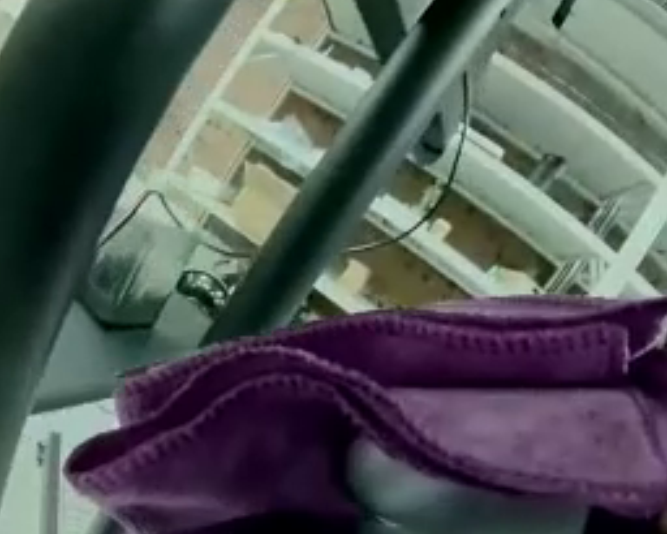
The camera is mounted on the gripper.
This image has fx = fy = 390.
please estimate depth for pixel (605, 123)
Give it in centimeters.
220.6 cm
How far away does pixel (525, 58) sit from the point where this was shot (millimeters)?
2290 mm
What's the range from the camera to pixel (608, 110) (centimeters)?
220.3 cm
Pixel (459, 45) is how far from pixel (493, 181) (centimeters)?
163.1 cm
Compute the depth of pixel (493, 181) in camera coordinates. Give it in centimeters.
176.0 cm
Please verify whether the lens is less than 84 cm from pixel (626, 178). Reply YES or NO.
NO
